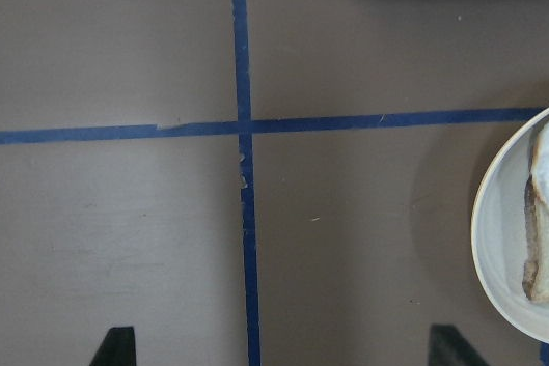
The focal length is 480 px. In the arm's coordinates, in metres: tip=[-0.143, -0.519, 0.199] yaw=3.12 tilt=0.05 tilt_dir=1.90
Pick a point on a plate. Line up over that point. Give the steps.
Plate: at (492, 247)
Where the gripper would land: (253, 197)
Offset right in the picture: about 0.181 m
Offset up in the picture: about -0.041 m
Picture right, in the arm's axes = (cos(yaw), sin(yaw)) = (cos(3.12), sin(3.12)) = (-1.000, 0.022)
Picture up, in the arm's axes = (-sin(yaw), cos(yaw)) = (-0.022, -1.000)
Move = offset right * picture right + offset up * picture up = 0.181 * (-1.000, 0.022) + (-0.041) * (-0.022, -1.000) = (-0.180, 0.045) m
Goal = tip + move = (-0.143, -0.519) + (-0.180, 0.045) = (-0.323, -0.474) m
Distance to move = sqrt((-0.180)^2 + 0.045^2) = 0.186 m
Lined up to begin with (within 0.02 m)? 0.186 >= 0.02, so no
